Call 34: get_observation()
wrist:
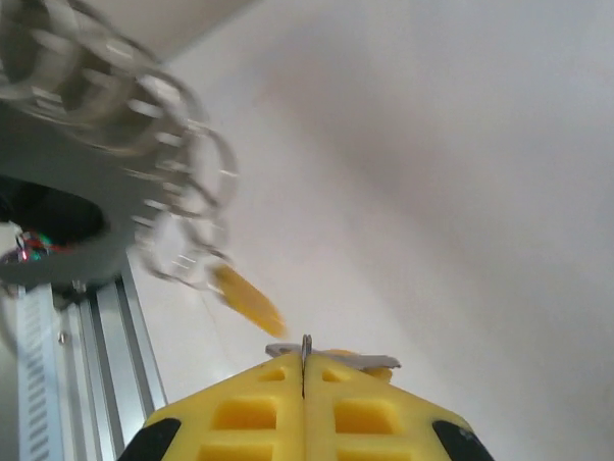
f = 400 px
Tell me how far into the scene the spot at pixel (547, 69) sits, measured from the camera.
roughly 0.332 m
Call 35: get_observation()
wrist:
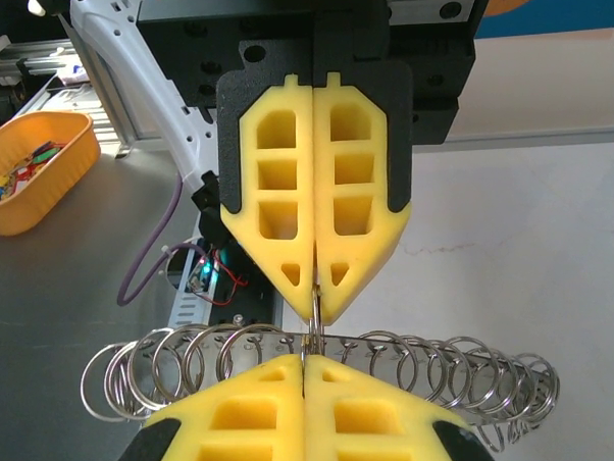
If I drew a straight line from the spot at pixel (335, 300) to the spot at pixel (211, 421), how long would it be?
roughly 0.047 m
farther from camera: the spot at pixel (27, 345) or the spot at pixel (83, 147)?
the spot at pixel (83, 147)
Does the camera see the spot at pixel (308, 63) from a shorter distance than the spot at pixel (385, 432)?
no
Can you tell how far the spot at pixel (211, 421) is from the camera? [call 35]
roughly 0.064 m
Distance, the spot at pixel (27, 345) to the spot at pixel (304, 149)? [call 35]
roughly 0.482 m
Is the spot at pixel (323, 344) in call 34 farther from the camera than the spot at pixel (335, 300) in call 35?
yes
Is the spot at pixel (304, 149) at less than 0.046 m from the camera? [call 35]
no
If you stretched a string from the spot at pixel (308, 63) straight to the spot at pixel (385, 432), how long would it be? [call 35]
roughly 0.089 m
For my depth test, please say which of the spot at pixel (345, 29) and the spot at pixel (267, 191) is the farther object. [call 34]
the spot at pixel (345, 29)
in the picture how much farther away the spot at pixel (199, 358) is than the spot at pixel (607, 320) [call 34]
roughly 0.073 m
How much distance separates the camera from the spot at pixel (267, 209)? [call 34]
roughly 0.354 m
